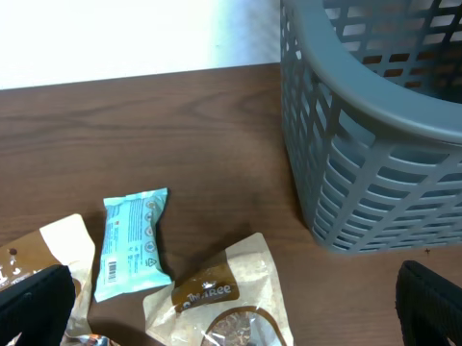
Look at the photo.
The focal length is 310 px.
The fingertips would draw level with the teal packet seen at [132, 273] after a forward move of 0.190 meters.
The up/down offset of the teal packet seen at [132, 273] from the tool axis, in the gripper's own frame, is 0.178 meters down.
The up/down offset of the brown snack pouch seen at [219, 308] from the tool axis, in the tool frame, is 0.180 meters down.
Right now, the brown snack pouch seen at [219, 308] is 0.231 meters from the gripper tips.
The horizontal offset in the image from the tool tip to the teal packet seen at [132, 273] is 0.097 meters left.
